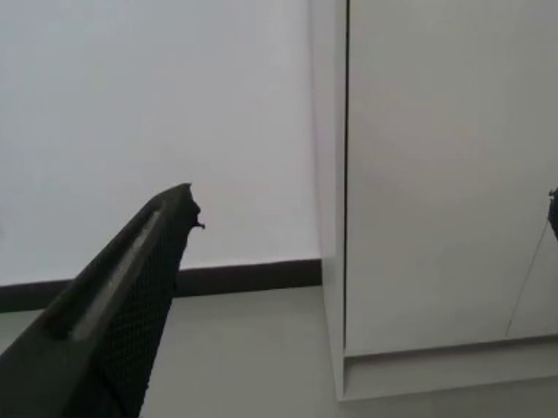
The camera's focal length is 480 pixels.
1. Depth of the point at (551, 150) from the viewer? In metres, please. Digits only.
0.419
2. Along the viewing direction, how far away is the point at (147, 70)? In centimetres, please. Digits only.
62.5
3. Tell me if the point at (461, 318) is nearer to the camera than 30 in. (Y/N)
Y.
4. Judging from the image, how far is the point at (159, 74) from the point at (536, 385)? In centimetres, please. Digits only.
70.8
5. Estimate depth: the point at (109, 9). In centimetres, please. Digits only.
58.4
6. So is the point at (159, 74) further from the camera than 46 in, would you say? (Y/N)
N.
